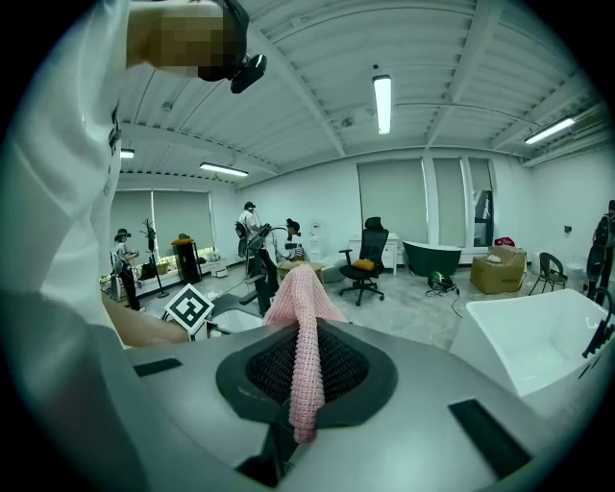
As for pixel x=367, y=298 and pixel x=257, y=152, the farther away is pixel x=257, y=152.
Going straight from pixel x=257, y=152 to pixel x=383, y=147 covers 2.8 m.
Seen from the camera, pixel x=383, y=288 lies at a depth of 2.2 m.
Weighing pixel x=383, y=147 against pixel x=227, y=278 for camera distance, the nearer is pixel x=383, y=147.
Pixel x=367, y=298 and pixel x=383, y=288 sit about 0.4 m from each other.
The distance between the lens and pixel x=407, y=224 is 2.9 m.
